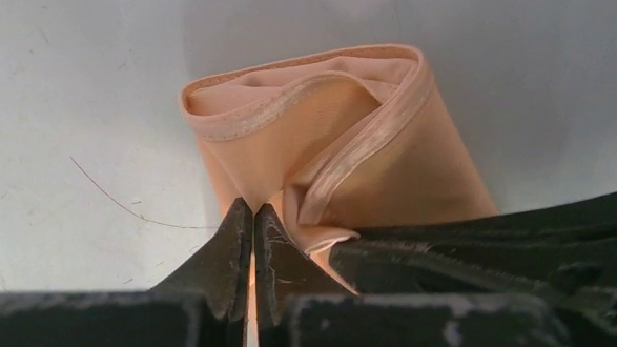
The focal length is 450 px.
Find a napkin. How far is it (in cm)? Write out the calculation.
Position in the image: (338, 142)
Edge pixels: (210, 176), (453, 122)
Size in the image = sqrt((453 - 210)^2 + (176 - 122)^2) = 249 px
Physical size ≈ 8.0 cm
Depth = focal length * physical size / size in the image = 450 * 8.0 / 249 = 14.5 cm
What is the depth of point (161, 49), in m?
0.149
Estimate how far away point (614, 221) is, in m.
0.090
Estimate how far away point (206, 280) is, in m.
0.083
